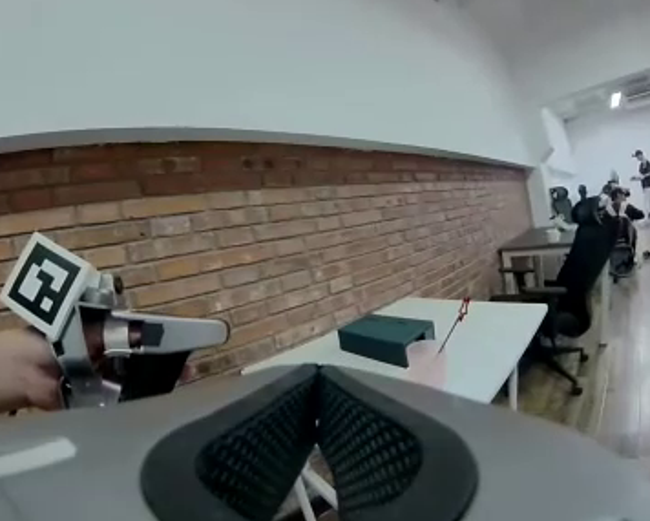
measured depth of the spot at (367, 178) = 113 centimetres.
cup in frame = 1.
